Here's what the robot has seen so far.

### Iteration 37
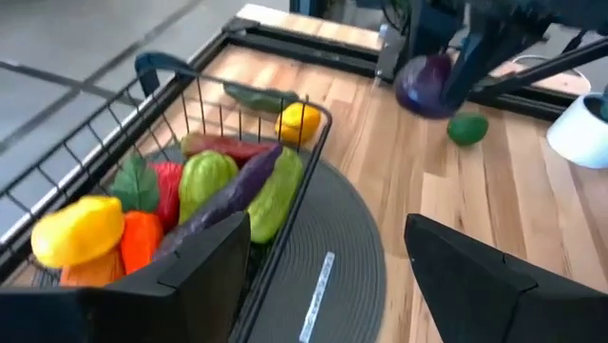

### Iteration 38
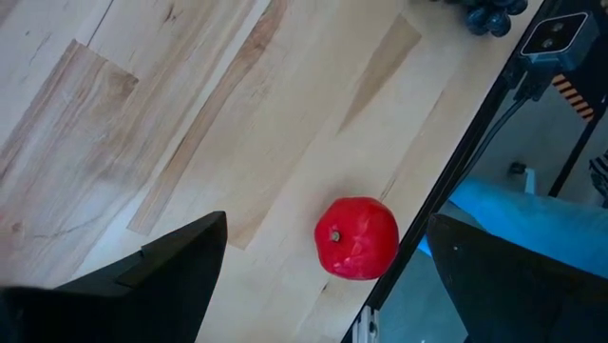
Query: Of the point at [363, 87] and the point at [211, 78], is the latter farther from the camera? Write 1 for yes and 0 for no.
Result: 0
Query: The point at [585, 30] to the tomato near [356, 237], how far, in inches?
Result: 11.2 in
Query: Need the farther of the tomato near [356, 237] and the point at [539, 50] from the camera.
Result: the point at [539, 50]
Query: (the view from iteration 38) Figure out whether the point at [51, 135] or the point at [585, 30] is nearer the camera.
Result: the point at [51, 135]
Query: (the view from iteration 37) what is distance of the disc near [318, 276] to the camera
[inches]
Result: 13.1 in
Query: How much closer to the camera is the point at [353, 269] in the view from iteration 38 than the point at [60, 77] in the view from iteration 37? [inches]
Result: 64.0 in
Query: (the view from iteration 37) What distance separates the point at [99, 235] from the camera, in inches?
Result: 10.3 in
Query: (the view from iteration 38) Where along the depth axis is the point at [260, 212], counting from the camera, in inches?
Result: 10.3 in
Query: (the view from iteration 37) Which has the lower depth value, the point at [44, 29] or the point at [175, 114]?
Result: the point at [175, 114]
